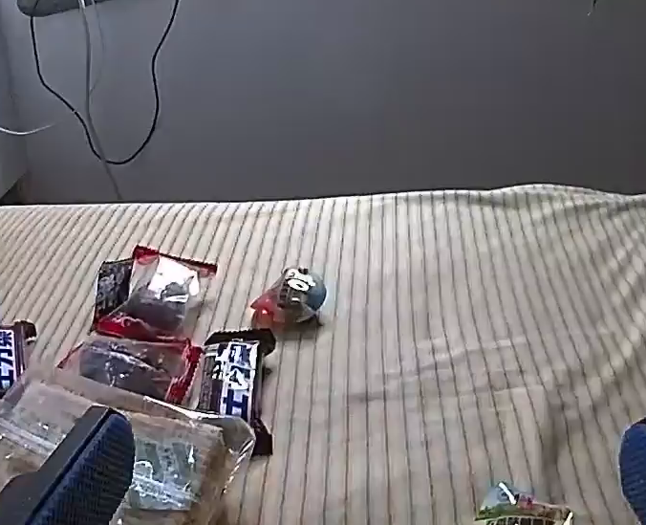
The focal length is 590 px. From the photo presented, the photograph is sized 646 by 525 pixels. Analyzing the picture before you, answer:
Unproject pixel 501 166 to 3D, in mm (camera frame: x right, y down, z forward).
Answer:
(245, -132, 780)

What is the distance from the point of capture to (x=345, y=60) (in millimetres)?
718

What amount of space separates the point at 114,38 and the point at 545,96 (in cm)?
58.3

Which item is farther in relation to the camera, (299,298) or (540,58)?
(540,58)

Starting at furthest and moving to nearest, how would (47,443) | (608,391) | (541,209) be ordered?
(541,209)
(608,391)
(47,443)

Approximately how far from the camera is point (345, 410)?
289mm

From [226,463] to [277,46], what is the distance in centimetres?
60.3

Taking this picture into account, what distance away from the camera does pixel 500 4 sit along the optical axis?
65.7 cm

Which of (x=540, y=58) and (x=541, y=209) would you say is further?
(x=540, y=58)

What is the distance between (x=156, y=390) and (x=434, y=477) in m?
0.144

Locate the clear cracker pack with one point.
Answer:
[140, 488]

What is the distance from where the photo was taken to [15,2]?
698 mm

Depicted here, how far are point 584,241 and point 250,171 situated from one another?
525 mm

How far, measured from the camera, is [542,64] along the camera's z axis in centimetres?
69.4

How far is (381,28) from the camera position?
2.268ft

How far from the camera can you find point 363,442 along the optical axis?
27.1 centimetres

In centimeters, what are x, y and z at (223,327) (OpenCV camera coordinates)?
(-6.0, 3.9, 34.9)

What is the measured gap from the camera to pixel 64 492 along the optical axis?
81 millimetres
